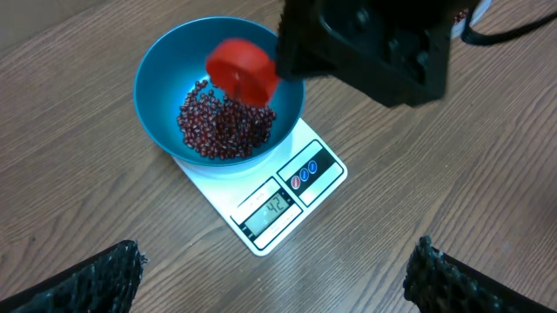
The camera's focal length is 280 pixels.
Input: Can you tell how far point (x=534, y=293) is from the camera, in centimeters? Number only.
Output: 34.3
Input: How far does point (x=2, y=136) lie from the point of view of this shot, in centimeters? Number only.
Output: 34.6
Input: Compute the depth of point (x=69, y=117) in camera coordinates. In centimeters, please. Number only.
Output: 36.0
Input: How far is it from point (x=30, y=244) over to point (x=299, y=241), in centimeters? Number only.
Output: 30.2
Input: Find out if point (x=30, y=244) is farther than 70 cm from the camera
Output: No
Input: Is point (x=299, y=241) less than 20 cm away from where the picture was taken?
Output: No
